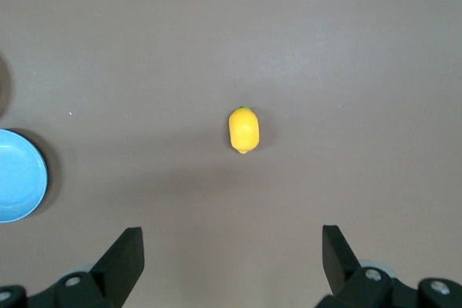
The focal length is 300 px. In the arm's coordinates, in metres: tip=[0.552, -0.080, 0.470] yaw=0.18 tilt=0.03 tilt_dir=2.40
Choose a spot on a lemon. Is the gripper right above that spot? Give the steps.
Lemon: pixel (243, 121)
Where the gripper would land: (249, 132)
Error right in the image ≈ -0.011 m
Error up in the image ≈ 0.020 m
Image right, in the arm's axes = (cos(yaw), sin(yaw)) = (cos(0.18), sin(0.18)) = (0.984, 0.179)
Image up, in the arm's axes = (-sin(yaw), cos(yaw)) = (-0.179, 0.984)
Move = error right * image right + error up * image up = -0.011 * (0.984, 0.179) + 0.020 * (-0.179, 0.984) = (-0.014, 0.018) m
Goal = tip + move = (0.552, -0.080) + (-0.014, 0.018) = (0.538, -0.062) m
Distance to move = sqrt((-0.014)^2 + 0.018^2) = 0.023 m
Lined up (within 0.02 m)? 0.023 >= 0.02, so no
